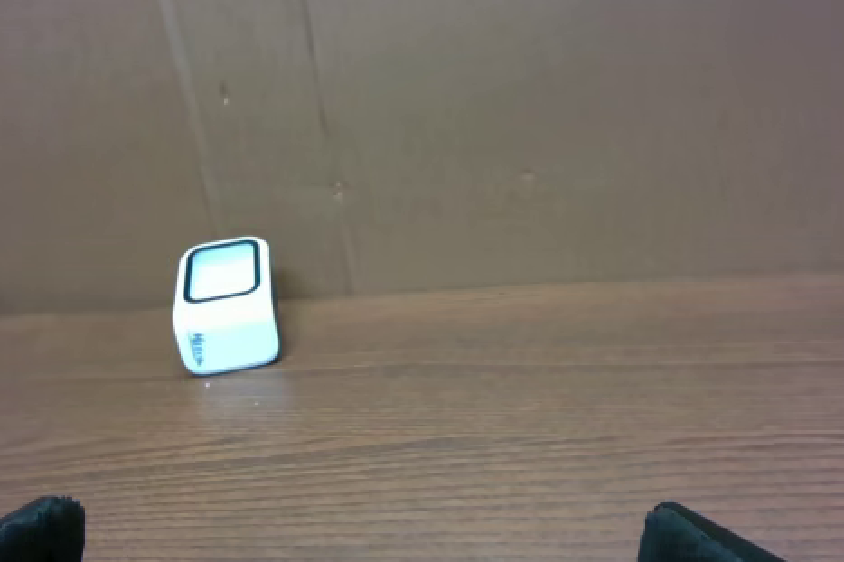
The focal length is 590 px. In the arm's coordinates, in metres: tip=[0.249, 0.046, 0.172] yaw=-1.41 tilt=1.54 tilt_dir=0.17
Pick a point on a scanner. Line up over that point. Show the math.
Scanner: at (226, 306)
Spot straight below the gripper: below the picture
Error right in the picture ≈ -0.143 m
Error up in the picture ≈ 0.395 m
Picture right, in the arm's axes = (cos(yaw), sin(yaw)) = (cos(-1.41), sin(-1.41)) = (0.160, -0.987)
Picture up, in the arm's axes = (-sin(yaw), cos(yaw)) = (0.987, 0.160)
Move = error right × picture right + error up × picture up = -0.143 × (0.160, -0.987) + 0.395 × (0.987, 0.160) = (0.367, 0.204) m
New position = tip + move = (0.249, 0.046) + (0.367, 0.204) = (0.616, 0.250) m
Length of the move = √(0.367² + 0.204²) = 0.420 m
Already lined up (within 0.02 m)? 0.420 ≥ 0.02, so no
